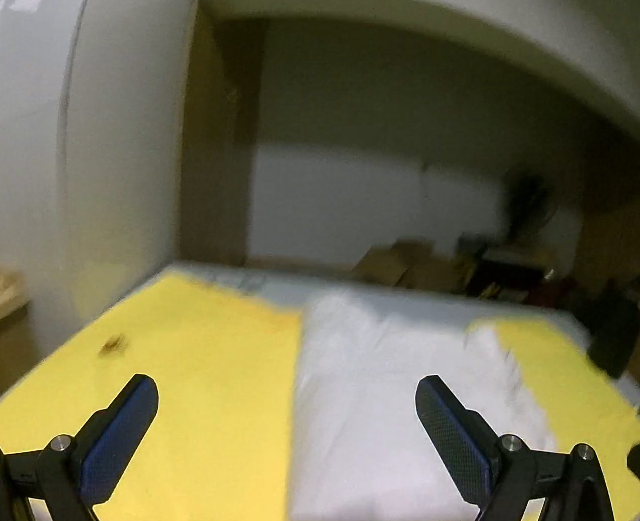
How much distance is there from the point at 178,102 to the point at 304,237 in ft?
4.354

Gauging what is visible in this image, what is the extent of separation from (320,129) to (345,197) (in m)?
0.458

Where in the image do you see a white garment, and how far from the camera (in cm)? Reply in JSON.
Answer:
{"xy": [374, 411], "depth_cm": 26.9}

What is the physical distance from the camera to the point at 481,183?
1.847 m

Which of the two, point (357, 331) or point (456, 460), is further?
point (357, 331)

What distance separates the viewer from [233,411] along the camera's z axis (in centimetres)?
36.5

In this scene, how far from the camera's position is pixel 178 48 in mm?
699

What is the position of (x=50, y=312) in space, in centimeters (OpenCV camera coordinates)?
(-57.2, 10.0, 46.9)

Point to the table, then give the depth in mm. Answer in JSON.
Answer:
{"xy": [203, 351], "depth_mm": 485}

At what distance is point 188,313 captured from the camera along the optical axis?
0.596 m

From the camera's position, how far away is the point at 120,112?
525 mm

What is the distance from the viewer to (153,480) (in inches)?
9.15

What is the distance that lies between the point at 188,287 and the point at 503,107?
2.194 m

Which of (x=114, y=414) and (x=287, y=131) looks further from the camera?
(x=287, y=131)

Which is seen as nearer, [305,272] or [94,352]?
[94,352]

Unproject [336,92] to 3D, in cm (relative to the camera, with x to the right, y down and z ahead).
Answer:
(12.7, -105.5, 174.6)

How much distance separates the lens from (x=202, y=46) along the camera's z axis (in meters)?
0.853

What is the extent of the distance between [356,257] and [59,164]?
181.2 cm

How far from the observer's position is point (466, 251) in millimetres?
1784
